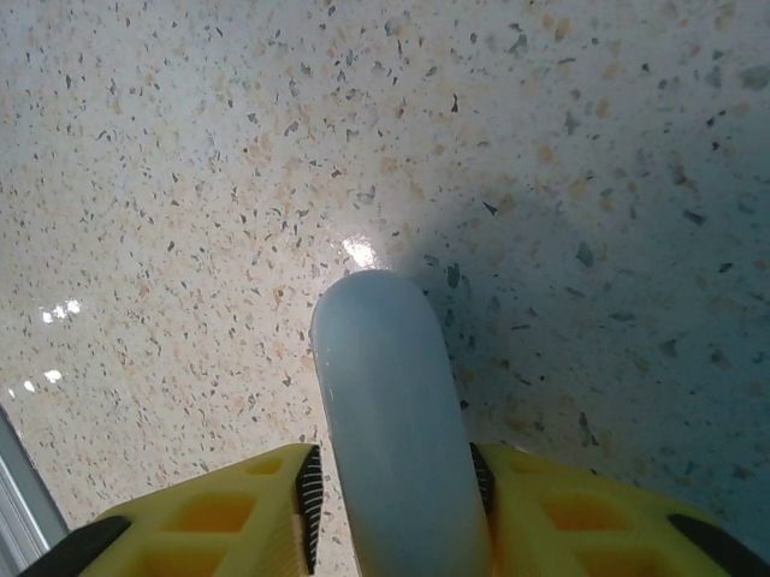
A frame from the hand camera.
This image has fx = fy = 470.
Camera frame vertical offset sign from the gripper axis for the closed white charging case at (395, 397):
up
